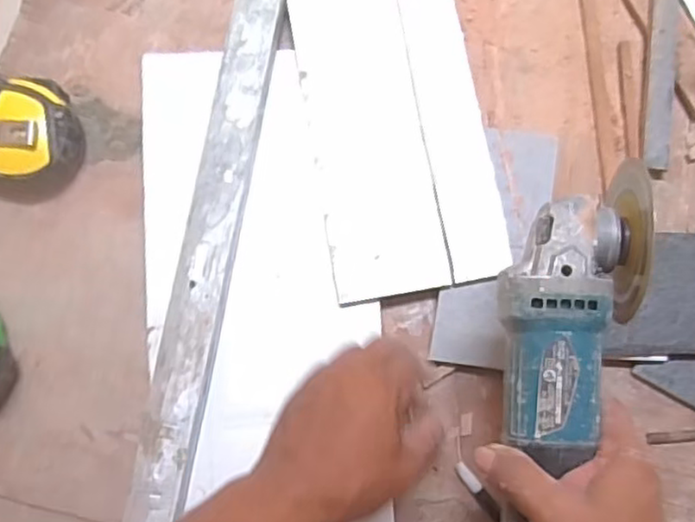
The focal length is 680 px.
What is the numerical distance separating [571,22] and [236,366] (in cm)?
38.4

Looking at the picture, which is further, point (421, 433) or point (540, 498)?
point (421, 433)

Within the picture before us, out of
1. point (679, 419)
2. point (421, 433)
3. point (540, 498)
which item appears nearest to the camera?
point (540, 498)

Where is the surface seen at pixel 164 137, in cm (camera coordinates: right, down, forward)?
(-13.1, -9.0, 54.5)

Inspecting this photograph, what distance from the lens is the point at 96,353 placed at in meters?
0.533

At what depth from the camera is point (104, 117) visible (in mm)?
567

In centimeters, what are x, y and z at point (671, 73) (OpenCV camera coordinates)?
(26.6, -15.5, 53.5)

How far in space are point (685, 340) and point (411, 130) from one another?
0.267 metres

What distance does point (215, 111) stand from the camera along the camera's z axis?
0.536 meters

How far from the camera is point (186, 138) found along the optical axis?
0.536m

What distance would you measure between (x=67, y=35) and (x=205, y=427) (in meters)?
0.322

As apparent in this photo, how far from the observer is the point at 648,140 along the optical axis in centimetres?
52.6

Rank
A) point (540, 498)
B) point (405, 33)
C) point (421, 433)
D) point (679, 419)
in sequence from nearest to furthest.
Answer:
1. point (540, 498)
2. point (421, 433)
3. point (679, 419)
4. point (405, 33)

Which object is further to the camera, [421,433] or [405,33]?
[405,33]

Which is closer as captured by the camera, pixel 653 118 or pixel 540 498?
pixel 540 498

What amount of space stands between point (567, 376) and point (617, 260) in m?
0.079

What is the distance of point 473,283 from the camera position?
0.510 metres

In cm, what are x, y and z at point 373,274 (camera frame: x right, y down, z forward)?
(2.1, 1.1, 51.2)

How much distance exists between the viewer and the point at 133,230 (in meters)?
0.545

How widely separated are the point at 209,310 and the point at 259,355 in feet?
0.157

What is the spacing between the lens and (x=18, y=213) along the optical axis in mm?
556

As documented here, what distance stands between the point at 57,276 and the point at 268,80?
21.2 centimetres

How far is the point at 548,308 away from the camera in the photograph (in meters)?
0.373
